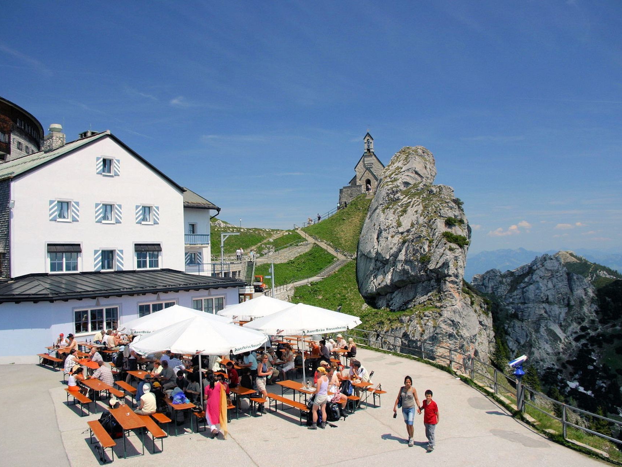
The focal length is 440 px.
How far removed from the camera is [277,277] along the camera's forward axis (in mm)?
52754

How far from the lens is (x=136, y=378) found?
1536 cm

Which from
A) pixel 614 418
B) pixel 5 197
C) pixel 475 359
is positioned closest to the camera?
pixel 475 359

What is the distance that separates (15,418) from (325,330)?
9651 millimetres

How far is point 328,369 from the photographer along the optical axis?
13.1 m

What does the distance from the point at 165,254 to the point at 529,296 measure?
5027 centimetres

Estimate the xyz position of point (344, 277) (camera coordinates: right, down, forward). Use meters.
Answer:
(3.95, 5.21, 52.59)

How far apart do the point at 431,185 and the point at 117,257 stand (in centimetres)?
3457

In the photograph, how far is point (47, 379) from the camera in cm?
1726

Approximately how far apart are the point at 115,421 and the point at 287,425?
4.56 metres

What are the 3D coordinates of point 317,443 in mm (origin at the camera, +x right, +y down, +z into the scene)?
(154, 5305, 11093)

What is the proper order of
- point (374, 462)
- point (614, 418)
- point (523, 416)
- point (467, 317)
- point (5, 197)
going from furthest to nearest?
point (614, 418), point (467, 317), point (5, 197), point (523, 416), point (374, 462)

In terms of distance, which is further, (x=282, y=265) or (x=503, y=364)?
(x=282, y=265)

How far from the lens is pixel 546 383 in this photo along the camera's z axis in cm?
5139

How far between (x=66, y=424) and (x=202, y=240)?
2606 cm

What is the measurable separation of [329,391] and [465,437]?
3.83 m

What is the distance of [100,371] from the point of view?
13920 mm

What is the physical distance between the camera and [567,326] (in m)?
60.0

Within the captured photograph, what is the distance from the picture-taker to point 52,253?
2528 centimetres

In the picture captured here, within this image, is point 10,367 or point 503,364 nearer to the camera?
point 10,367

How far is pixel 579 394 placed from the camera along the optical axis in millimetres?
50659

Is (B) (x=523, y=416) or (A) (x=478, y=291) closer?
(B) (x=523, y=416)

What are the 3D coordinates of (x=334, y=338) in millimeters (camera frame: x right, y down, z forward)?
(1448, 6562, 27437)
